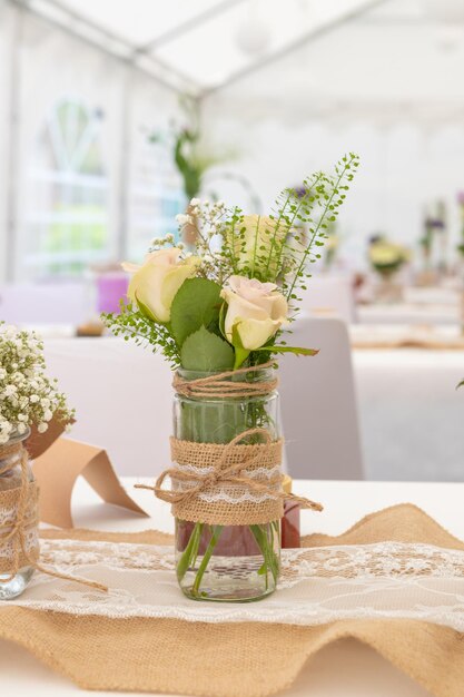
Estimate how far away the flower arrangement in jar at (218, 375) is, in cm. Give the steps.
Opposite edges: (305, 178), (255, 600)
Actual span: about 32.7 cm
Apparent span = sqrt((305 - 255)^2 + (600 - 178)^2) = 425 px
Focal length: about 1070 px
Distance = focal length * actual span / apparent span = 1070 * 32.7 / 425 = 82.3 cm
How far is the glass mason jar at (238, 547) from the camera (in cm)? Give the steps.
Opposite edges: (226, 378), (229, 602)
Actual span: about 17.2 cm
Apparent span = sqrt((229 - 226)^2 + (602 - 378)^2) = 224 px
Distance = focal length * actual span / apparent span = 1070 * 17.2 / 224 = 82.2 cm
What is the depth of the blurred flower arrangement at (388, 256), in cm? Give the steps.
Opposite edges: (384, 236), (385, 278)
Actual span: about 16.7 cm
Apparent span = sqrt((385 - 384)^2 + (278 - 236)^2) = 42 px
Distance = focal length * actual span / apparent span = 1070 * 16.7 / 42 = 425.5 cm
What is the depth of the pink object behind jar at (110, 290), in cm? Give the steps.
Opposite edges: (112, 271), (112, 313)
Actual span: about 10.1 cm
Apparent span = 313 - 271 = 42 px
Distance = focal length * actual span / apparent span = 1070 * 10.1 / 42 = 257.3 cm
